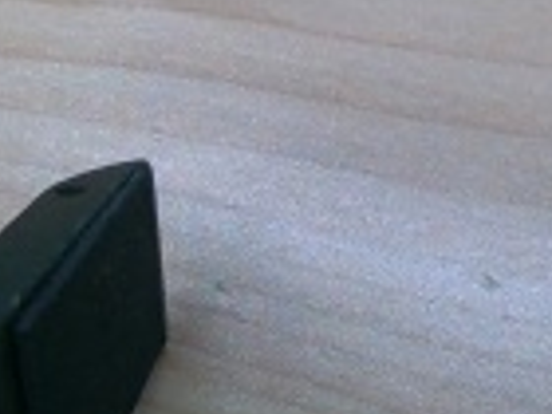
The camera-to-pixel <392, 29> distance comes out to 122mm.
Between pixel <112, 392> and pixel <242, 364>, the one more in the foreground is pixel <112, 392>.
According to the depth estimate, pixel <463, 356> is 99mm from the camera.
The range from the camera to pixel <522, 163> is 110mm.
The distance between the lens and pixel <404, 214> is 109mm.
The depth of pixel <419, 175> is 111mm.
